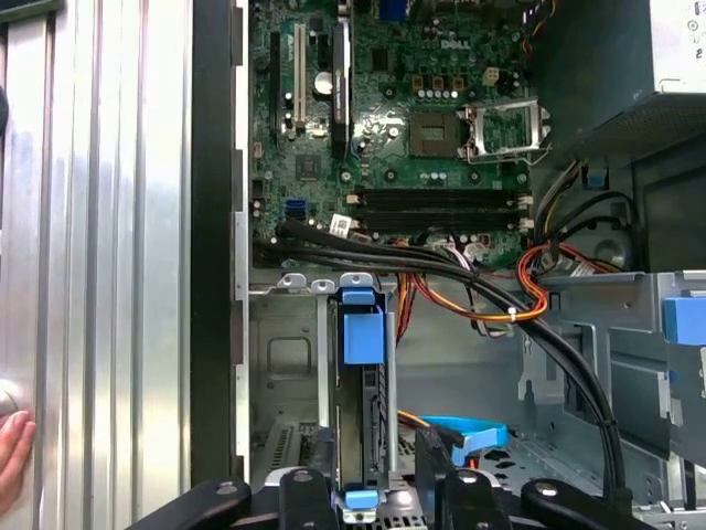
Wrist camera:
- point 237,398 depth value: 21.4 cm.
- farther of point 678,95 and point 52,49: Point 52,49.
- point 63,425 depth estimate: 36.4 cm.
- spatial distance point 52,49 to point 237,398: 37.2 cm.
- farther of point 672,417 and point 324,24: Point 324,24.
- depth to point 543,203: 38.6 cm.
